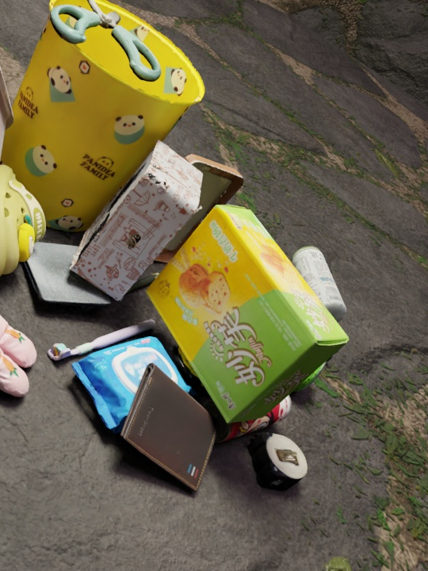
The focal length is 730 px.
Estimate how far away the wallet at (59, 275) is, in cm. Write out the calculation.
Endpoints: (23, 263), (111, 301)
Real size ≈ 12.4 cm
Size in the image = √((111 - 23)² + (301 - 263)²) = 96 px
Depth = focal length · real size / size in the image = 730 · 12.4 / 96 = 94.3 cm
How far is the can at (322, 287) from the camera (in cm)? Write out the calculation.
Endpoints: (297, 249), (344, 315)
Real size ≈ 14.0 cm
Size in the image = √((344 - 297)² + (315 - 249)²) = 81 px
Depth = focal length · real size / size in the image = 730 · 14.0 / 81 = 126.2 cm
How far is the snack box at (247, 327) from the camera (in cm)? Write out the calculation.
Endpoints: (184, 242), (295, 388)
Real size ≈ 21.5 cm
Size in the image = √((295 - 184)² + (388 - 242)²) = 183 px
Depth = focal length · real size / size in the image = 730 · 21.5 / 183 = 85.8 cm
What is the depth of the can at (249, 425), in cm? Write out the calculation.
Endpoints: (215, 438), (291, 406)
Real size ≈ 10.4 cm
Size in the image = √((291 - 215)² + (438 - 406)²) = 82 px
Depth = focal length · real size / size in the image = 730 · 10.4 / 82 = 92.6 cm
